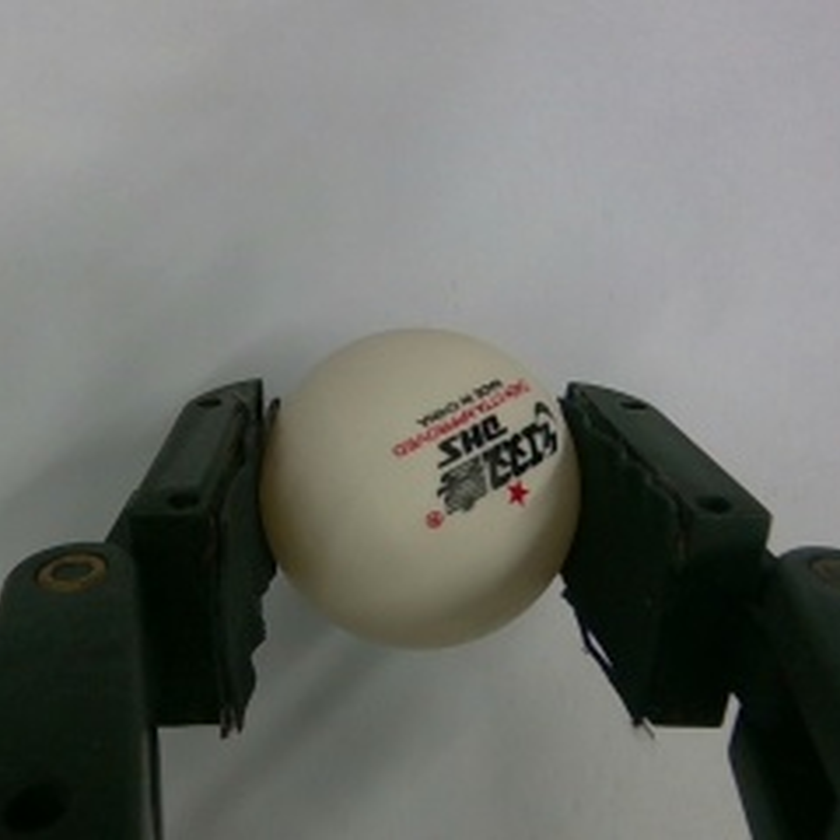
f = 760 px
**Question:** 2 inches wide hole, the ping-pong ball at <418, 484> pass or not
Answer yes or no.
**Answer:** Yes

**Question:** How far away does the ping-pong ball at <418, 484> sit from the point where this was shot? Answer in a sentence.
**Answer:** From the viewpoint of this photo, the ping-pong ball at <418, 484> is 2.8 inches away.

